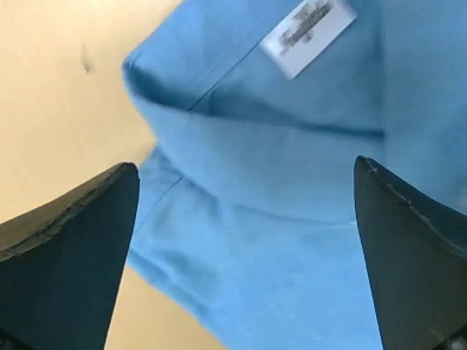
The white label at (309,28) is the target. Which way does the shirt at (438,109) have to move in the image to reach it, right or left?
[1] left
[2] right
1
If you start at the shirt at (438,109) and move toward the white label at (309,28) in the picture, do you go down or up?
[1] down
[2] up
2
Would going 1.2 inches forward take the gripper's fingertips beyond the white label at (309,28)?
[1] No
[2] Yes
1
